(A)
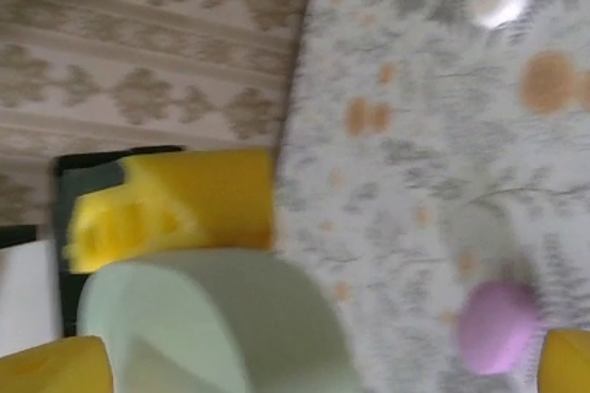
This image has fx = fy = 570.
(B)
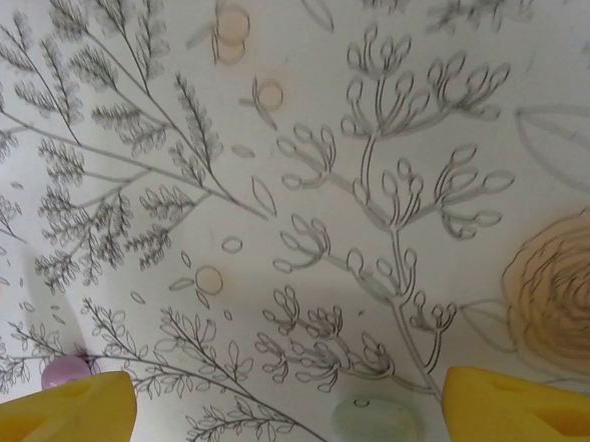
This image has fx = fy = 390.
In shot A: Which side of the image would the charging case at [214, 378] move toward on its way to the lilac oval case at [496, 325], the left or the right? Right.
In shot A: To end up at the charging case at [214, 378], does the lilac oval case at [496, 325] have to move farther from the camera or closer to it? Closer.
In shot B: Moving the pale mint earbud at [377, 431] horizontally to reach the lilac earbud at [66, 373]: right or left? Left.
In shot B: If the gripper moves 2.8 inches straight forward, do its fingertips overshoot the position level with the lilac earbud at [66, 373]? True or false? True.
